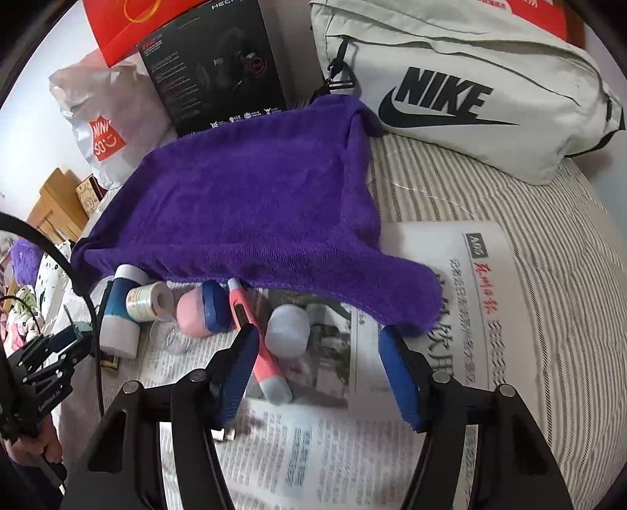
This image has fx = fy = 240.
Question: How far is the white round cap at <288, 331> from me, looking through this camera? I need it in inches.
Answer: The depth is 4.8in.

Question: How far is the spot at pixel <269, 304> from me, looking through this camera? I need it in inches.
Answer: The depth is 6.1in.

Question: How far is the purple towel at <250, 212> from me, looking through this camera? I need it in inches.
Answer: The depth is 7.9in.

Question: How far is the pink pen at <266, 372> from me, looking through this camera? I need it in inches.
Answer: The depth is 4.6in.

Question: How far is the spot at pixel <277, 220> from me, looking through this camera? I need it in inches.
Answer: The depth is 7.4in.

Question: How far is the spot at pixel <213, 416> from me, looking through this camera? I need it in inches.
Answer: The depth is 2.4in.

